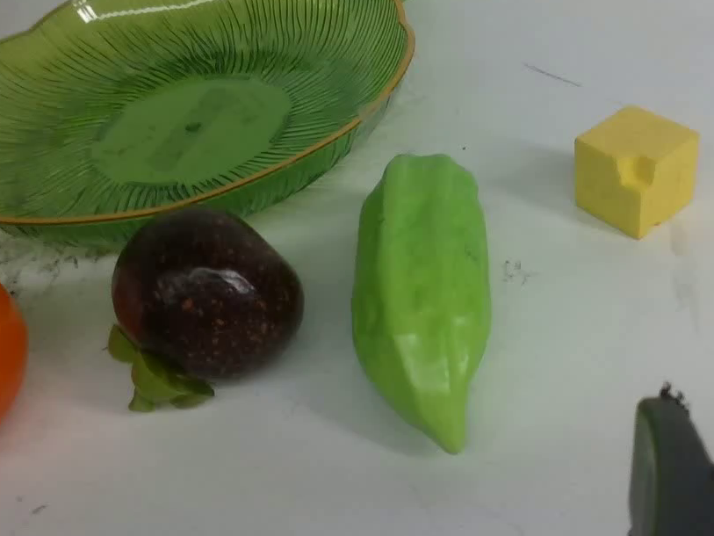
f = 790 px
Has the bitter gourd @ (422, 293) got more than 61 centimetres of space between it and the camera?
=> nope
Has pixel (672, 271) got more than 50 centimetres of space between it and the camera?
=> nope
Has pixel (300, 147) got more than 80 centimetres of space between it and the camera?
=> nope
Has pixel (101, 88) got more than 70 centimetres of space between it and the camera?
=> nope
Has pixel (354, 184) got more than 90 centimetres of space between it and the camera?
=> nope
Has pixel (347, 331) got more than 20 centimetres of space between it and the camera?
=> yep
